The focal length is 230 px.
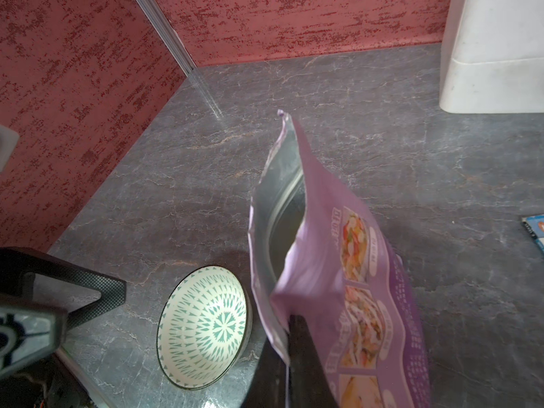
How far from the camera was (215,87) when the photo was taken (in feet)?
2.14

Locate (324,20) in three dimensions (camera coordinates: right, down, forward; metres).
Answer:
(0.122, -0.391, 0.510)

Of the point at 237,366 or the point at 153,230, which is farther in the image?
the point at 153,230

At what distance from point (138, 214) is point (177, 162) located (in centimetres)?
13.1

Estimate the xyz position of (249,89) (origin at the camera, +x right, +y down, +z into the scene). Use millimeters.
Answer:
(-55, -269, 580)

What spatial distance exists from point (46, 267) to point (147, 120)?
2.230 ft

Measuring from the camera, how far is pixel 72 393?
34.2cm

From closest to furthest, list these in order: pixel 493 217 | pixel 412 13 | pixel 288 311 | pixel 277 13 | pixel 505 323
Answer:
pixel 288 311 → pixel 505 323 → pixel 493 217 → pixel 412 13 → pixel 277 13

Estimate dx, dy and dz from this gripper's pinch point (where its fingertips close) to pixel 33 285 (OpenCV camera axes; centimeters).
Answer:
(-17.0, 0.3, 7.3)

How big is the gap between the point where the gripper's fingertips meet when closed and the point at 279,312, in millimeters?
21

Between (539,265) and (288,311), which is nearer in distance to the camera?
(288,311)

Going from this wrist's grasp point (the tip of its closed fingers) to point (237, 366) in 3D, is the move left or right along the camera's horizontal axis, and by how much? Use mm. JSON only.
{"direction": "left", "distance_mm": 47}

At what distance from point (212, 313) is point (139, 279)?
173 mm

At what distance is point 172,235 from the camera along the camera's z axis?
1.414ft

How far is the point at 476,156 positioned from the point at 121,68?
833 mm

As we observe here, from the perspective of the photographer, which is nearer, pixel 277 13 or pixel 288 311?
pixel 288 311

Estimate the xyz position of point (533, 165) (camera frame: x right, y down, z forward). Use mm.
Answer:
(326, -45, 264)

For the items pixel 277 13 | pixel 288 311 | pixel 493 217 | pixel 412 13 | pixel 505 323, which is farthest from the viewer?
pixel 277 13

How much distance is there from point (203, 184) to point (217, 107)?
23.4 cm

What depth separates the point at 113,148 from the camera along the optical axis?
675 millimetres

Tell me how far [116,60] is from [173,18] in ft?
0.67

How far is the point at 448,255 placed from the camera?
10.01 inches

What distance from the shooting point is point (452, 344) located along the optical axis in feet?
0.72

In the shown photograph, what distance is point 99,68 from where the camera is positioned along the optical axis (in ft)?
2.01

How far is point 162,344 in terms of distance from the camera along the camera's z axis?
0.27m

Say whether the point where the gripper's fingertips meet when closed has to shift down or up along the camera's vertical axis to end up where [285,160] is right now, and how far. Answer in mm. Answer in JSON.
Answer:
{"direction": "up", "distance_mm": 66}

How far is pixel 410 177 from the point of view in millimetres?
316
